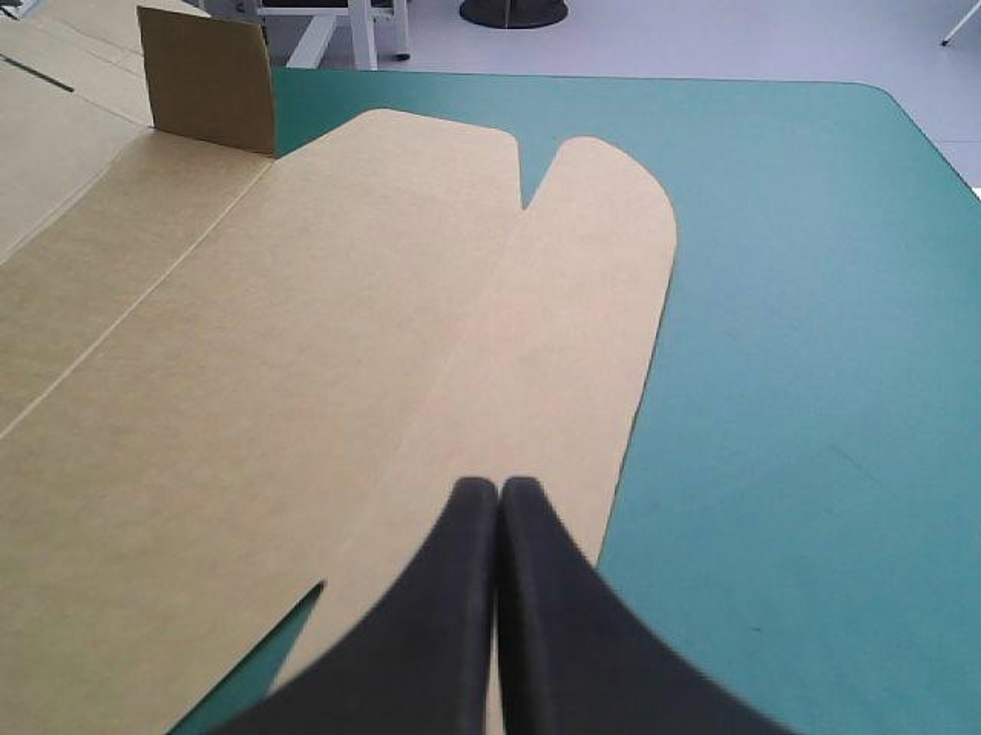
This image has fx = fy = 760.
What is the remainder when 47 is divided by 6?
The remainder when 47 is divided by 6 is 5.
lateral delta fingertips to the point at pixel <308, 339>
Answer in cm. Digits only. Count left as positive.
+9.9
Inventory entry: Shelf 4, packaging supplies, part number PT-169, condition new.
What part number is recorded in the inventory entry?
PT-169
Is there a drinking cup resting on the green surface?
No, there is not.
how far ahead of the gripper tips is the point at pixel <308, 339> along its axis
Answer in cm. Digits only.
27.7
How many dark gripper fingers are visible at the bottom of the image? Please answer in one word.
Two
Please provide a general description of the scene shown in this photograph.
A large piece of creased brown cardboard lies unfolded on a green surface, with one flap standing upright towards the upper left. Two dark, tapering gripper fingers extend into view from the bottom edge. A pale floor and the lower parts of some furniture are visible in the background.
